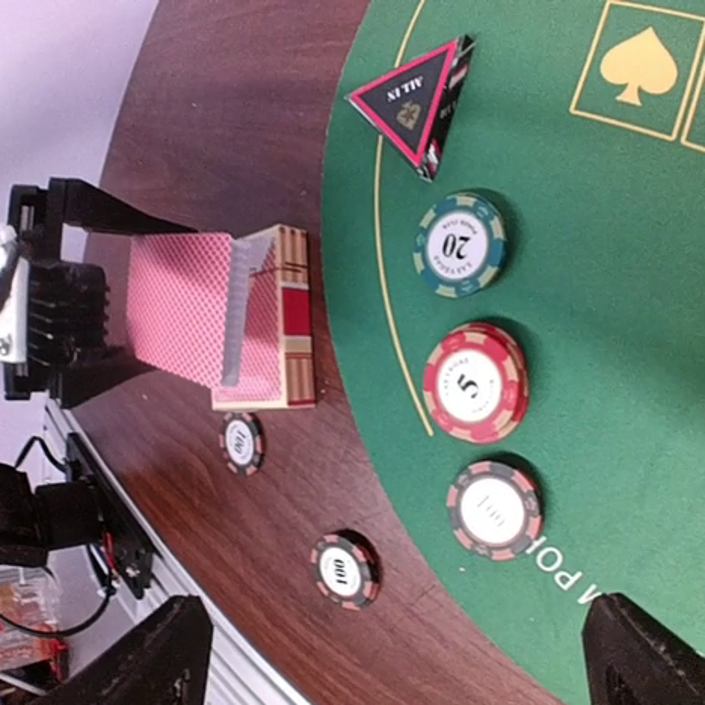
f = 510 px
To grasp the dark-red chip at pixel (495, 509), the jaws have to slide right.
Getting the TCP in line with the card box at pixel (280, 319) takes six centimetres to the left and one centimetre up.
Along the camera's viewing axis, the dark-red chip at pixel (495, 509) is nineteen centimetres out.
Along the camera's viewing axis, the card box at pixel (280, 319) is twenty-four centimetres out.
